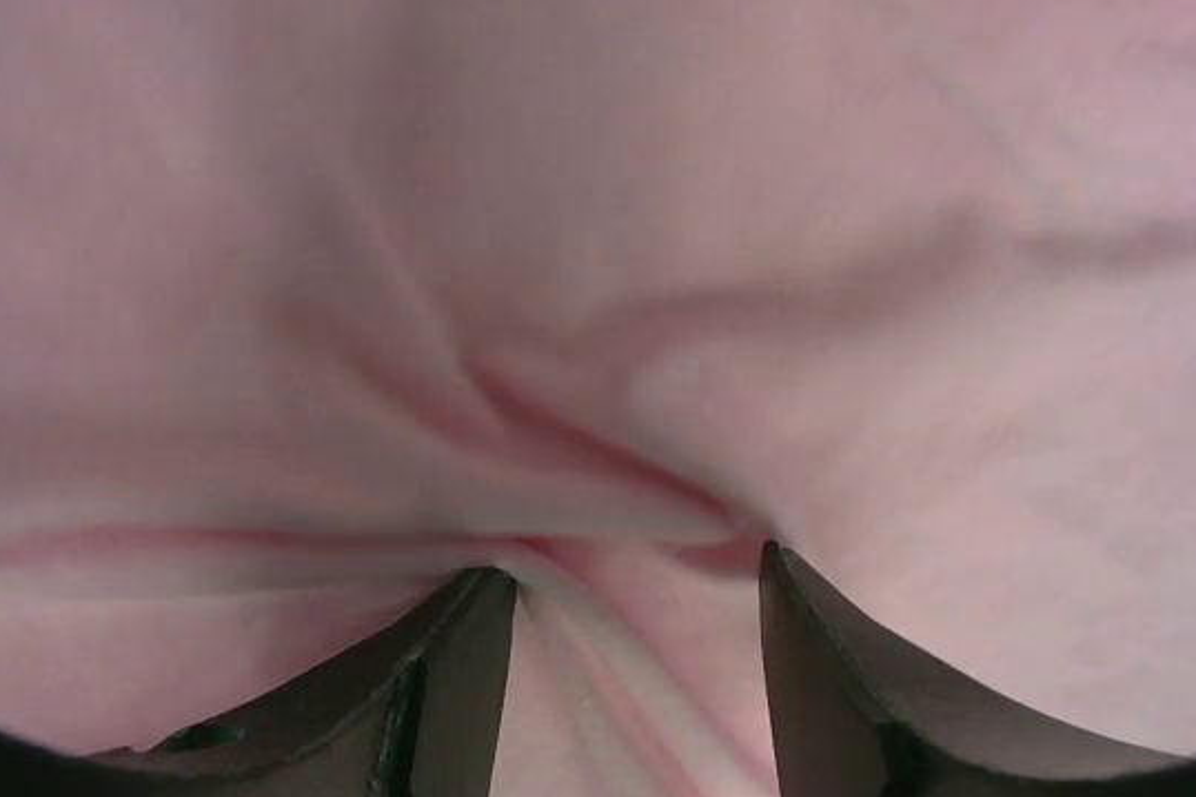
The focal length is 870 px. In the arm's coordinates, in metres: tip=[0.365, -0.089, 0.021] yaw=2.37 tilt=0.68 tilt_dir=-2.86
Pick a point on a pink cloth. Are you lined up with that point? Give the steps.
Pink cloth: pixel (365, 263)
Spot straight below the gripper: (606, 551)
Offset right in the image ≈ -0.039 m
Offset up in the image ≈ 0.053 m
Image right, in the arm's axes = (cos(yaw), sin(yaw)) = (cos(2.37), sin(2.37)) = (-0.717, 0.697)
Image up, in the arm's axes = (-sin(yaw), cos(yaw)) = (-0.697, -0.717)
Move = offset right · image right + offset up · image up = -0.039 · (-0.717, 0.697) + 0.053 · (-0.697, -0.717) = (-0.009, -0.065) m
Goal = tip + move = (0.365, -0.089) + (-0.009, -0.065) = (0.356, -0.154) m
Distance to move = √((-0.009)² + (-0.065)²) = 0.066 m
Lined up (within 0.02 m)? 0.066 ≥ 0.02, so no
